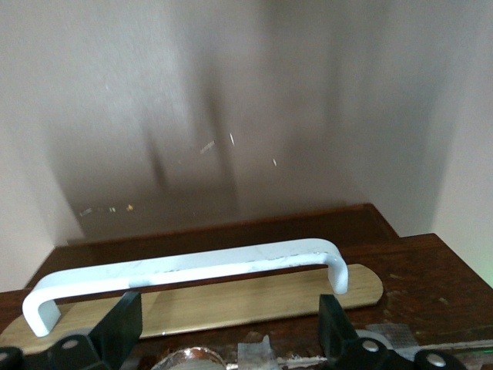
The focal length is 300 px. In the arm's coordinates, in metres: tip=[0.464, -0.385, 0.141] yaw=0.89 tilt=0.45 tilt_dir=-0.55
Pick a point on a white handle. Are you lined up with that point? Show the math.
White handle: at (274, 256)
Spot straight below the gripper: (229, 276)
Offset right in the picture ≈ 0.028 m
Offset up in the picture ≈ 0.008 m
Picture right, in the arm's axes = (cos(yaw), sin(yaw)) = (cos(0.89), sin(0.89)) = (0.629, 0.777)
Picture up, in the arm's axes = (-sin(yaw), cos(yaw)) = (-0.777, 0.629)
Move = offset right × picture right + offset up × picture up = 0.028 × (0.629, 0.777) + 0.008 × (-0.777, 0.629) = (0.011, 0.027) m
Target = tip + move = (0.464, -0.385) + (0.011, 0.027) = (0.475, -0.358) m
Distance to move = √(0.011² + 0.027²) = 0.029 m
Lined up (within 0.02 m)? 0.029 ≥ 0.02, so no
